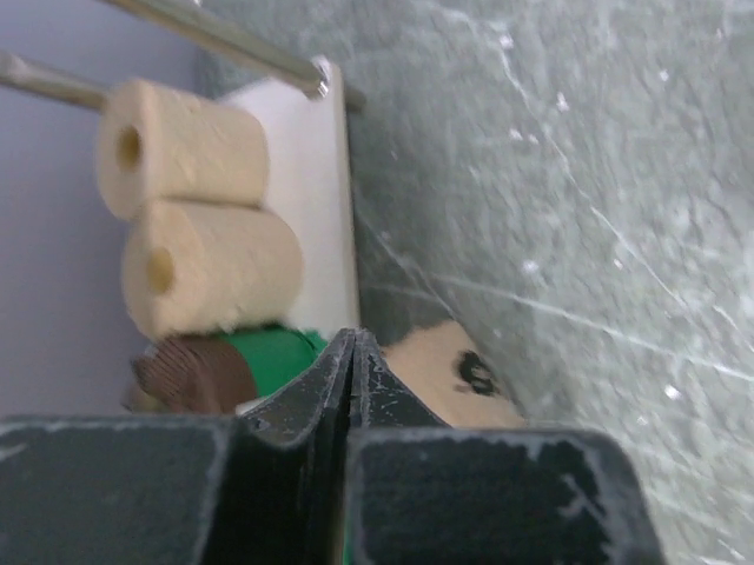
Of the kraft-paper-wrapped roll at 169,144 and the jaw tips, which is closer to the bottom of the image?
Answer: the jaw tips
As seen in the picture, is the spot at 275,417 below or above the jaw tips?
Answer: below
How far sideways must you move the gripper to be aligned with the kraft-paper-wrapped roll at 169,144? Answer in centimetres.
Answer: 16.8 cm left
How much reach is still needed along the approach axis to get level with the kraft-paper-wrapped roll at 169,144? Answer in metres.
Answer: 0.237 m
